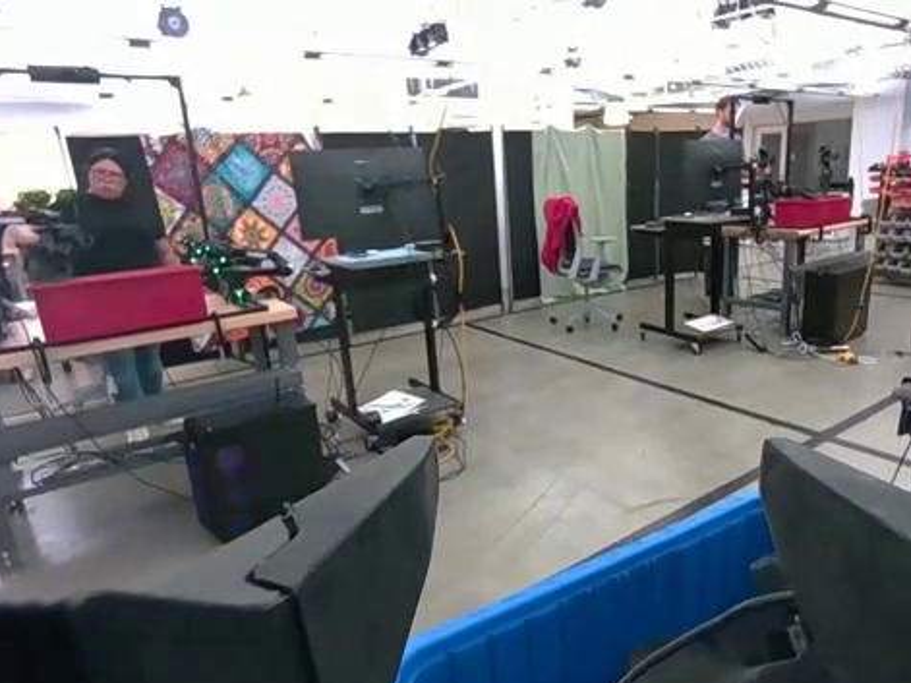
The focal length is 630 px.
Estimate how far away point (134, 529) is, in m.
2.651
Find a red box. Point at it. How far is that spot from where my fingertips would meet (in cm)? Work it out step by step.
Where the fingertips would meet: pixel (603, 463), depth ≈ 11.0 cm
Red box: pixel (103, 306), depth ≈ 229.4 cm
Ahead = object depth - fingertip depth = 229.4 - 11.0 = 218.4 cm
Right of the fingertips ≈ -164.4 cm
Down from the fingertips ≈ -19.5 cm
Total distance = √(ahead² + right² + down²) = √(218.4² + (-164.4)² + (-19.5)²) = 274.1 cm
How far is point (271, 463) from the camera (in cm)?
252.3
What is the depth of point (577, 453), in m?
3.094
